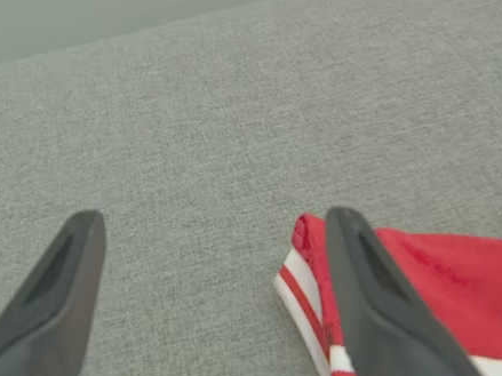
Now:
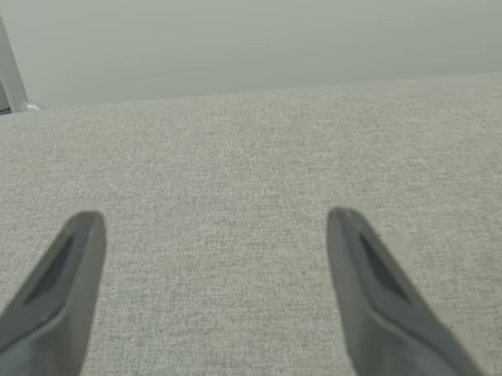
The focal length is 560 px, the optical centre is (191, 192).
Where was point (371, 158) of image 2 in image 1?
[338, 105]
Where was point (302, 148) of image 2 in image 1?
[257, 103]
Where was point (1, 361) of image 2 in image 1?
on the gripper
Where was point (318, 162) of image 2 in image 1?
[281, 121]
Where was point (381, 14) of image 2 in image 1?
out of view
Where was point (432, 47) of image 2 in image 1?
out of view
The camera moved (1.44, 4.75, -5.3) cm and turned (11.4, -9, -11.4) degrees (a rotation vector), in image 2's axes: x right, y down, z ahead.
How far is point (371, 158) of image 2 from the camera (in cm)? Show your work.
Match in image 1: (338, 105)
Lens distortion: small
With the camera's turn undone = (338, 105) rotated by (-11.4, 9, 11.4) degrees = (439, 256)
Parallax in y = 256 - 158 = 98 px
Pixels from centre = 256 - 192 = 64 px
Depth = (focal length * move down - pixels from centre * move ahead) / parallax = (560 * 4.75 - 64 * (-5.3)) / 98 = (2660 - (-339.2)) / 98 = 2999.2 / 98 = 30.6 cm
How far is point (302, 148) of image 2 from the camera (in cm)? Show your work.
Match in image 1: (257, 103)
Lens distortion: small
With the camera's turn undone = (257, 103) rotated by (-11.4, 9, 11.4) degrees = (353, 238)
Parallax in y = 238 - 148 = 90 px
Pixels from centre = 238 - 192 = 46 px
Depth = (focal length * move down - pixels from centre * move ahead) / parallax = (560 * 4.75 - 46 * (-5.3)) / 90 = (2660 - (-243.8)) / 90 = 2903.8 / 90 = 32.3 cm
